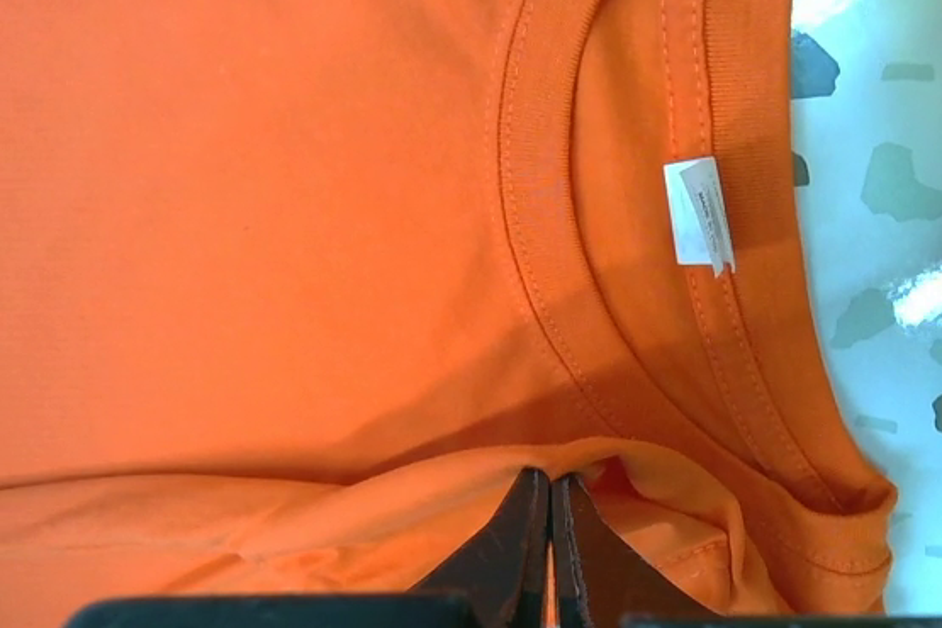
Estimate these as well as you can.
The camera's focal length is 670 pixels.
1. Determine whether the neck collar is down or up from the white label in the image.
down
2. Does the white label have to shift right or left so it's in the horizontal middle of the photo?
left
